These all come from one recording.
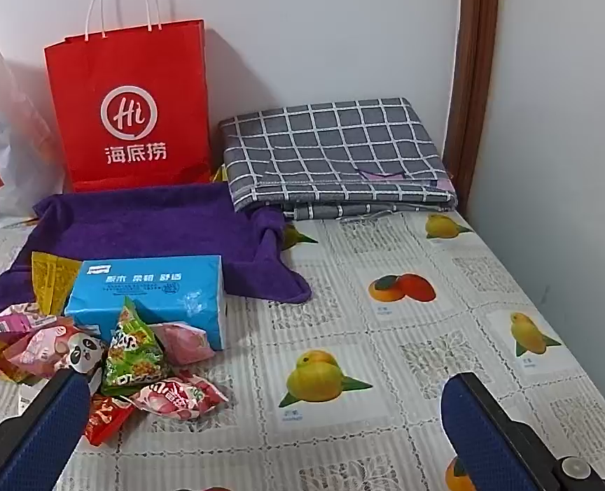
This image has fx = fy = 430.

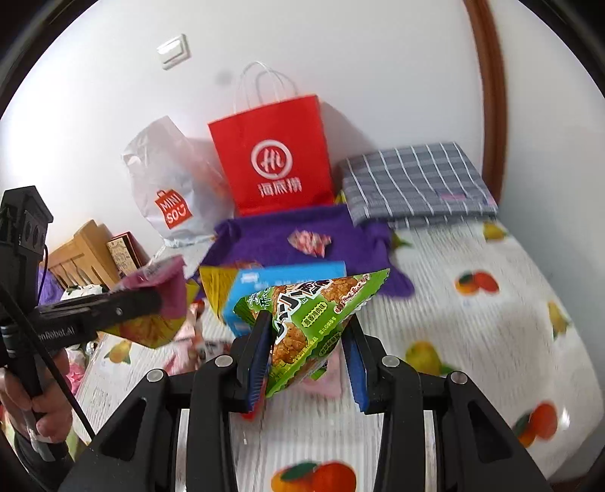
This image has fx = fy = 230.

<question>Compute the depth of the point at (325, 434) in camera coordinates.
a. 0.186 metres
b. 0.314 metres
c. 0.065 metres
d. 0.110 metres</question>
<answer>a</answer>
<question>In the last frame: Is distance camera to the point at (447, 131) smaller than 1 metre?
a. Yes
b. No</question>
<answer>a</answer>
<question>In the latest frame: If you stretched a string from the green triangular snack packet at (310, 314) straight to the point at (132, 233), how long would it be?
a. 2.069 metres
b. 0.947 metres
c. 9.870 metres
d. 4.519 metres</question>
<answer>b</answer>
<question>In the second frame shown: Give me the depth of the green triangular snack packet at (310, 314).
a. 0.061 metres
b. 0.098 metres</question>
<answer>b</answer>
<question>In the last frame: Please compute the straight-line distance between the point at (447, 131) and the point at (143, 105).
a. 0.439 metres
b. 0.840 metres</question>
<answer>b</answer>
